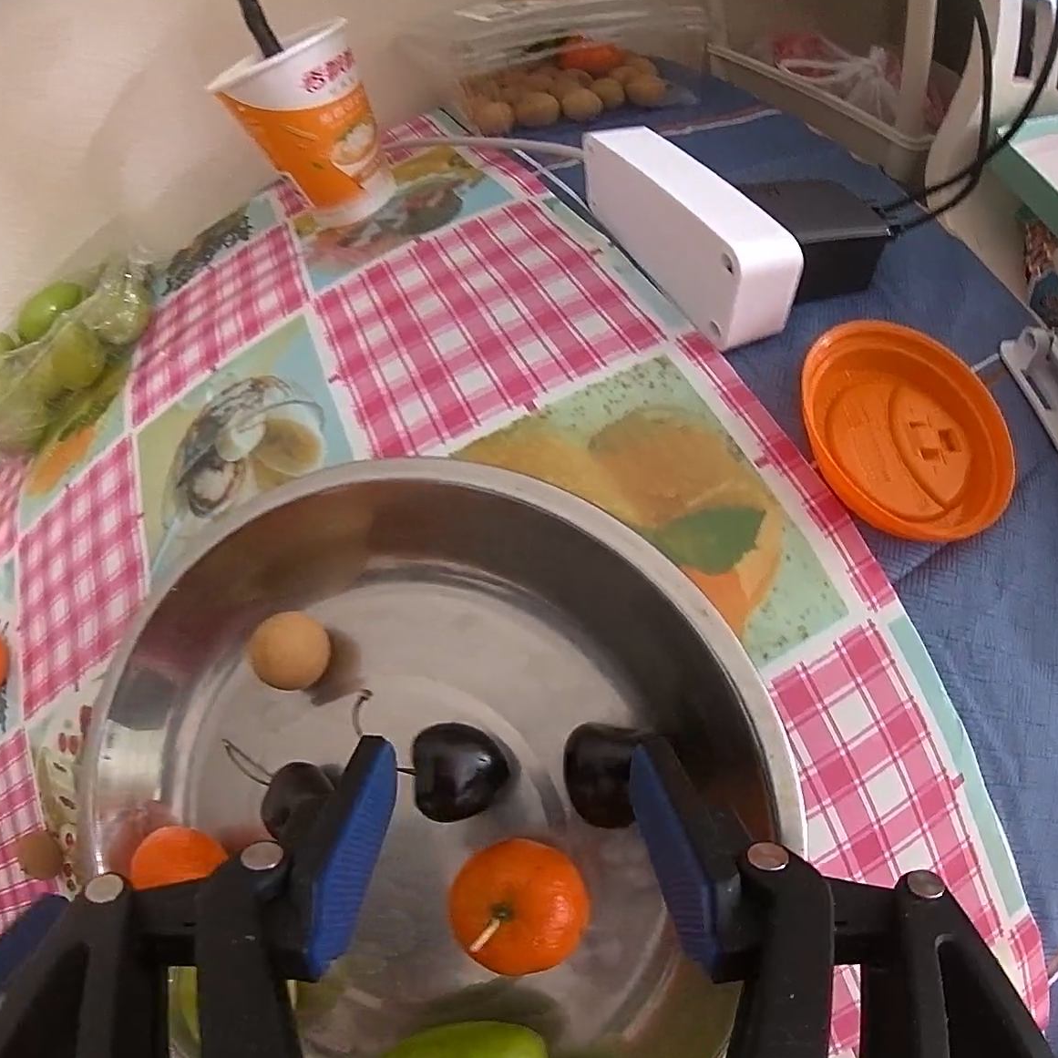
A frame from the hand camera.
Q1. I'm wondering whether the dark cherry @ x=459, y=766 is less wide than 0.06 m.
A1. Yes

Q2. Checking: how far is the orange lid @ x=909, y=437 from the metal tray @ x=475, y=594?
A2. 0.163 m

